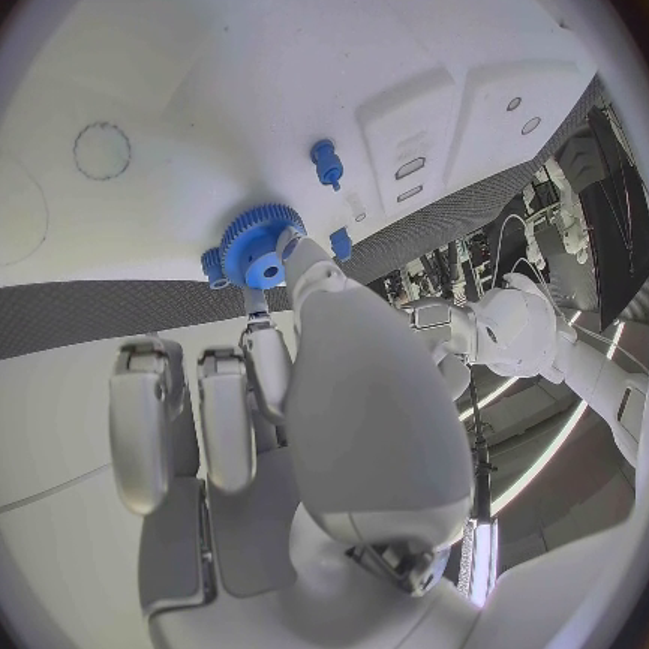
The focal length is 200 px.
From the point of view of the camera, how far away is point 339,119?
0.08 m

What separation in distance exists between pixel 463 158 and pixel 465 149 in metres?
0.01

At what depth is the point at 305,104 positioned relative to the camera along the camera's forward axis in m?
0.07

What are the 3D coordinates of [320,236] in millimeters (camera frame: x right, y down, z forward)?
(-4, -71, 195)

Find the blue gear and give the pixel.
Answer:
(258, 249)

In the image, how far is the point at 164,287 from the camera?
151 mm

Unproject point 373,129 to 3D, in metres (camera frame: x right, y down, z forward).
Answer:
(0.027, -0.081, 0.085)

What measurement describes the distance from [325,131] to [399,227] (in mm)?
216

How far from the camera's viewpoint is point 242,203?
0.11 m

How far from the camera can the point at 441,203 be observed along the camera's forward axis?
233 millimetres

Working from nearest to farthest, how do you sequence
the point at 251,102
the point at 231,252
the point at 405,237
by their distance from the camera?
the point at 251,102 < the point at 231,252 < the point at 405,237

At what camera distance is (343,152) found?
0.10m

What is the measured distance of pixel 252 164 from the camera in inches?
3.36

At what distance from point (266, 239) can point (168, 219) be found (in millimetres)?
61

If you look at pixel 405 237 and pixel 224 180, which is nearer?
pixel 224 180

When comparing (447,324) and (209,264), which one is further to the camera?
(447,324)

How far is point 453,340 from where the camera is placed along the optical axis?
0.694ft
